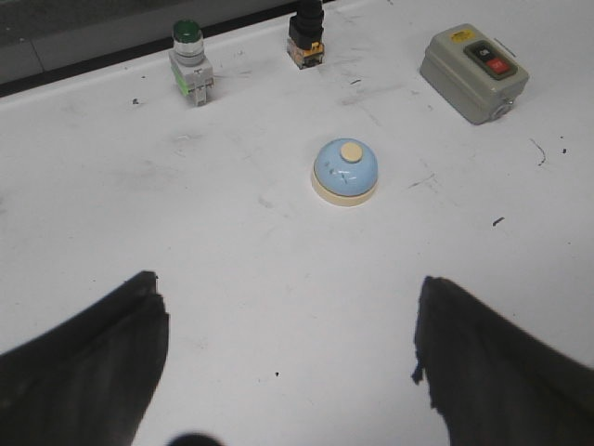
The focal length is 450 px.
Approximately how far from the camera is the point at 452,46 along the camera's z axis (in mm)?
474

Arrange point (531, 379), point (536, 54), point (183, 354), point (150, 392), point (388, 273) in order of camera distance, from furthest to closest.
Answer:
1. point (536, 54)
2. point (388, 273)
3. point (183, 354)
4. point (150, 392)
5. point (531, 379)

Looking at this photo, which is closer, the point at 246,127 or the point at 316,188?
the point at 316,188

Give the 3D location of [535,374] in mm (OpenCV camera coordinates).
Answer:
(37, 27, 72)

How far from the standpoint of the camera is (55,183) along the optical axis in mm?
401

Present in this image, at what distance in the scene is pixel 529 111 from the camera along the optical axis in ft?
1.67

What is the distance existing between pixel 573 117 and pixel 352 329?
1.187ft

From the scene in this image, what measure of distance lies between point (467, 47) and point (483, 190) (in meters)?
0.15

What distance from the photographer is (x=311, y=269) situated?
38.2 centimetres

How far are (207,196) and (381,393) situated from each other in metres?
0.22

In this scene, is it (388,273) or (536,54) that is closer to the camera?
(388,273)

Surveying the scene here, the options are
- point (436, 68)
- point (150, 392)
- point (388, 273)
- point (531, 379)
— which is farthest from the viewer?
point (436, 68)

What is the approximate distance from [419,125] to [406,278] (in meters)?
0.18

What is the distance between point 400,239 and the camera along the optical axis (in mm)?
406

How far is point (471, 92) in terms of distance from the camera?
0.47 meters

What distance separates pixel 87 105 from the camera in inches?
17.82

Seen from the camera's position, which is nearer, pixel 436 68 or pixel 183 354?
pixel 183 354

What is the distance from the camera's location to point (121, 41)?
1.578 feet

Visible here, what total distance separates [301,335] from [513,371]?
287 mm

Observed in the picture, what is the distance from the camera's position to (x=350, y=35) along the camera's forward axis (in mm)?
551

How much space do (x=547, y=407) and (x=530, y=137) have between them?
48.0 centimetres

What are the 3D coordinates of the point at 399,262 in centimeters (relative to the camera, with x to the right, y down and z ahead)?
(8.8, 5.2, 39.4)

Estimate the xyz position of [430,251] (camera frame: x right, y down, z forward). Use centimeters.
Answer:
(11.7, 4.3, 40.3)
